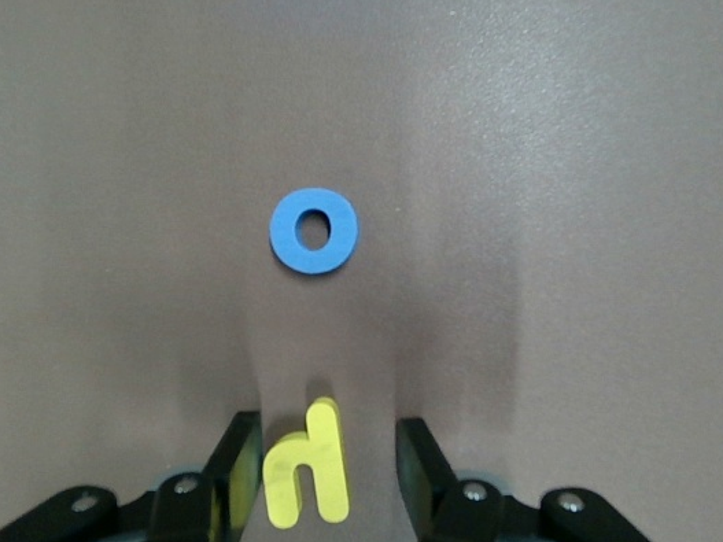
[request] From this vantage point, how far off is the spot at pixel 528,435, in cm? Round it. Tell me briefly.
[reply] The estimated depth of the spot at pixel 528,435 from the camera is 16 cm.
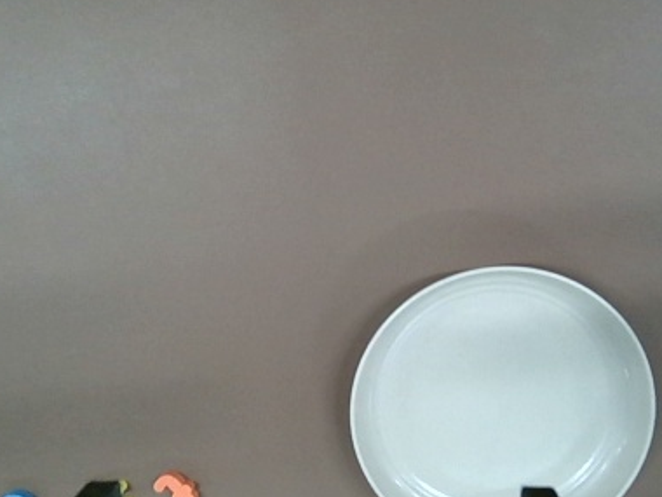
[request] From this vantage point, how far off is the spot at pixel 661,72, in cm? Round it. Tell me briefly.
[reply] The estimated depth of the spot at pixel 661,72 from the camera is 41 cm.
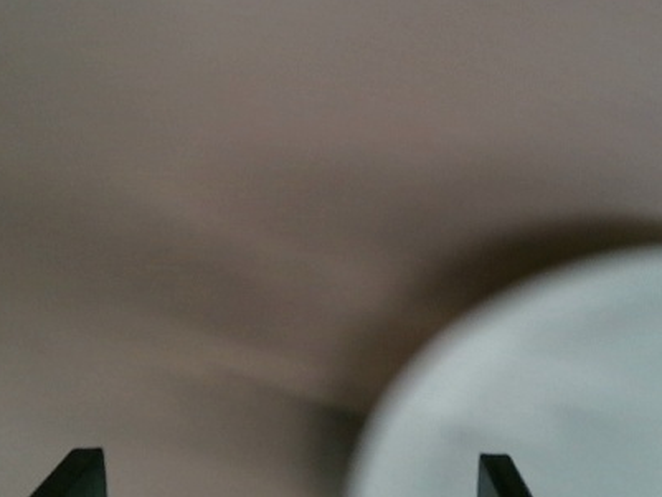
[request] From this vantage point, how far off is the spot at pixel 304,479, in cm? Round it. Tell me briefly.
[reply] The estimated depth of the spot at pixel 304,479 from the camera is 24 cm.
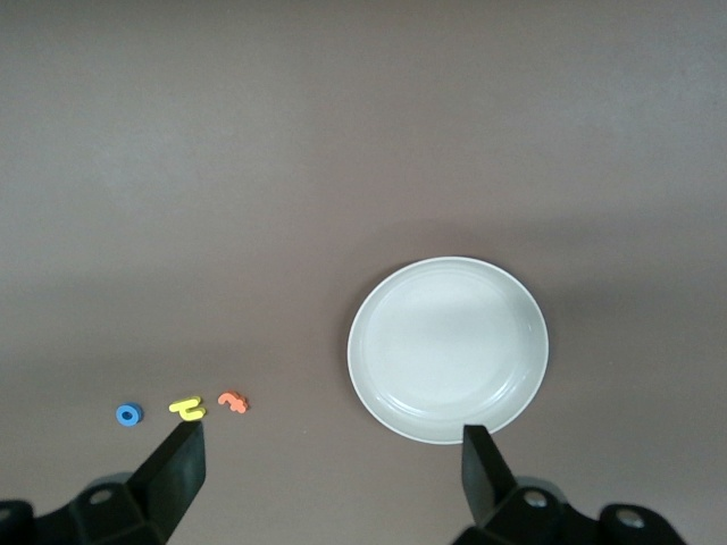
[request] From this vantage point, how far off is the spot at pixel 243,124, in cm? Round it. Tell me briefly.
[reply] The estimated depth of the spot at pixel 243,124 from the camera is 42 cm.
